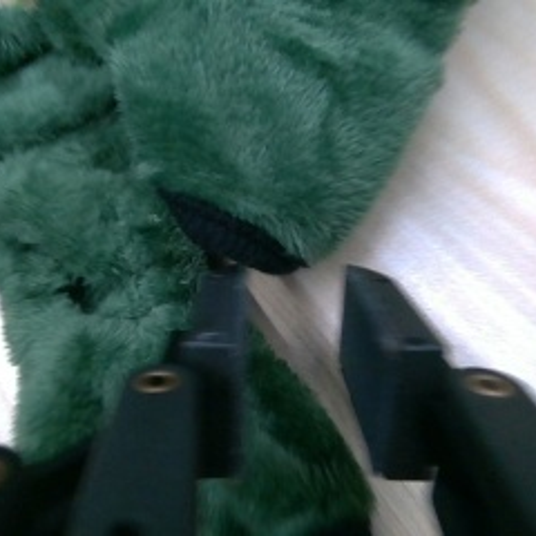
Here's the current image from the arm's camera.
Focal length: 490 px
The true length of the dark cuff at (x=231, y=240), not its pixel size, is 2.8 cm.
